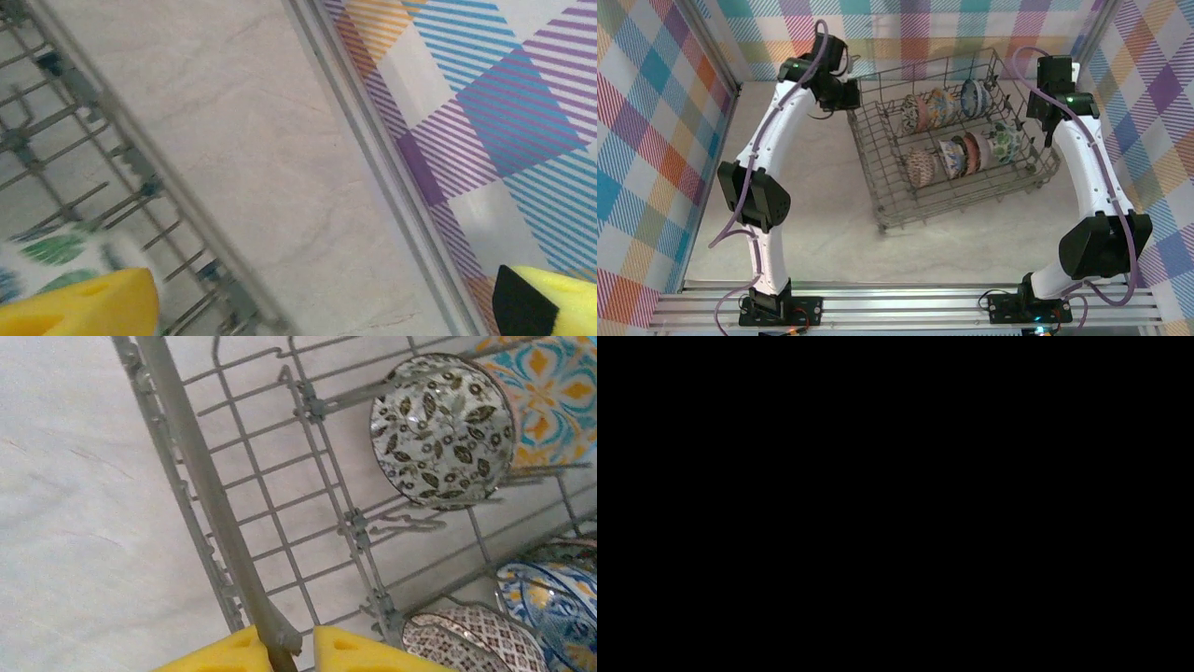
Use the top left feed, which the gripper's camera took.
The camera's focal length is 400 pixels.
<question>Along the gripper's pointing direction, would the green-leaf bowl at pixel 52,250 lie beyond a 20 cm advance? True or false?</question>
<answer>False</answer>
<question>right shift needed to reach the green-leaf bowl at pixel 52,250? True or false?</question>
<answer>False</answer>
